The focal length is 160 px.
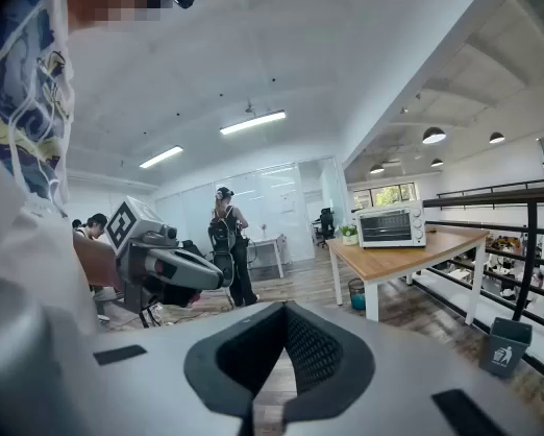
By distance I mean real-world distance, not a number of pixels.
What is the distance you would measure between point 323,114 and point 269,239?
3.314 metres

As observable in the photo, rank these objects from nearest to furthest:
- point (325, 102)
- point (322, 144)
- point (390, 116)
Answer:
point (390, 116), point (325, 102), point (322, 144)

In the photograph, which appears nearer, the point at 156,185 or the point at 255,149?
the point at 255,149

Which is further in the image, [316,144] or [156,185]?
[156,185]

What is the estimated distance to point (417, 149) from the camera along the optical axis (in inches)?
168.56

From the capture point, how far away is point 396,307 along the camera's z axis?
1.241m

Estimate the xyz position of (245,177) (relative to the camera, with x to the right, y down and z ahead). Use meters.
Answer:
(-0.707, -1.057, 4.103)

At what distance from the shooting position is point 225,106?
3.140m

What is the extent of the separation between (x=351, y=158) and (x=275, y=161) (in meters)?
1.864

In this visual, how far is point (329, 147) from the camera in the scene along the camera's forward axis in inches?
143.66

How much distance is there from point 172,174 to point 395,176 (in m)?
7.706

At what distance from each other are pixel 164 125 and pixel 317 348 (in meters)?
4.803

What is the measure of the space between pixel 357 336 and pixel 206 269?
179 millimetres

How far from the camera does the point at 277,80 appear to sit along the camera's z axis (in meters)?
2.651

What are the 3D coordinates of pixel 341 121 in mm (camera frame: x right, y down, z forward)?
(1566, -2282, 3150)

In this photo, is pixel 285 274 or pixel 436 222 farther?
pixel 285 274

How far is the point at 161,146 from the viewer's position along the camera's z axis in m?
3.824

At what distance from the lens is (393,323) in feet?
3.449

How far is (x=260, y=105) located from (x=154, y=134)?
110.09 inches

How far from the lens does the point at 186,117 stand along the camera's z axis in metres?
3.202

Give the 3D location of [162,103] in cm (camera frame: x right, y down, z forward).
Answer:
(-239.8, -242.9, 264.2)

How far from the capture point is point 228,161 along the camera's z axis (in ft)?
13.562

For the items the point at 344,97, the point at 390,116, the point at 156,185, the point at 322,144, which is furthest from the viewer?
the point at 156,185
